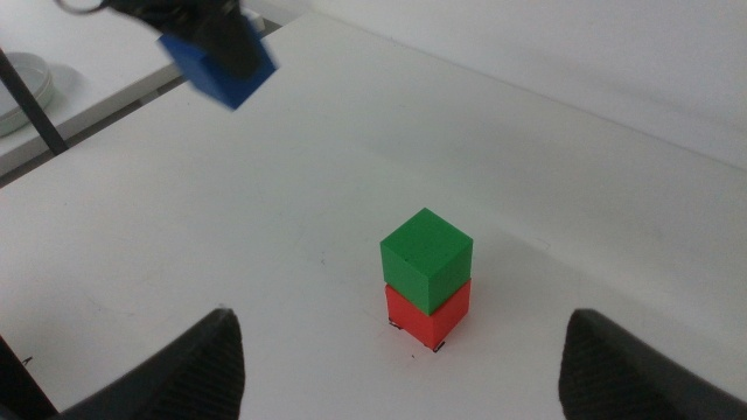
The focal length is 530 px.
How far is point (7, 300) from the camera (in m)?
0.524
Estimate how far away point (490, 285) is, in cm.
48.4
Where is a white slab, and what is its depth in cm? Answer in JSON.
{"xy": [214, 208], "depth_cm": 58.1}
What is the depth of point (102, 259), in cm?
55.0
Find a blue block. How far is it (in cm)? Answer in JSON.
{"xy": [229, 88], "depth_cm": 35.1}
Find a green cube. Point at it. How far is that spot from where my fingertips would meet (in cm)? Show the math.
Where the fingertips would meet: at (403, 349), depth ≈ 11.9 cm
Green cube: at (426, 249), depth ≈ 38.6 cm
Ahead = object depth - fingertip depth = 38.6 - 11.9 = 26.7 cm
Right of the fingertips ≈ 3.2 cm
Down from the fingertips ≈ -0.2 cm
Distance = √(ahead² + right² + down²) = √(26.7² + 3.2² + (-0.2)²) = 26.9 cm
